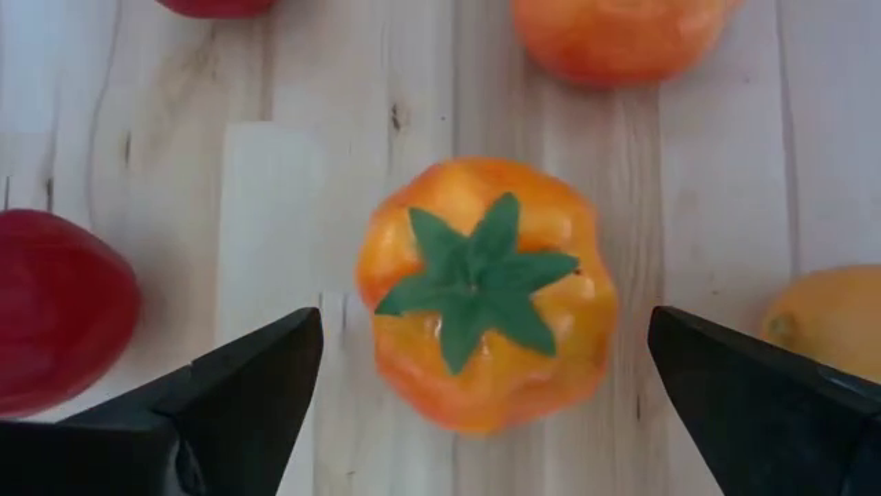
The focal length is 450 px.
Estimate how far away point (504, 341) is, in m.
0.107
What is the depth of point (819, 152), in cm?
16.0
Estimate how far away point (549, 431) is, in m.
0.162
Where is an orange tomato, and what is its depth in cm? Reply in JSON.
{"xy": [512, 383], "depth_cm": 10.7}
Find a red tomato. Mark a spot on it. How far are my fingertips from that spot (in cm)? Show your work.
Where the fingertips would meet: at (486, 331), depth ≈ 11.0 cm
Red tomato: at (69, 287), depth ≈ 14.0 cm
Forward = object depth - fingertip depth = 14.0 - 11.0 = 3.0 cm
Right of the fingertips ≈ -13.0 cm
Down from the fingertips ≈ -0.8 cm
Straight-line distance = √(forward² + right² + down²) = √(3.0² + (-13.0)² + (-0.8)²) = 13.4 cm
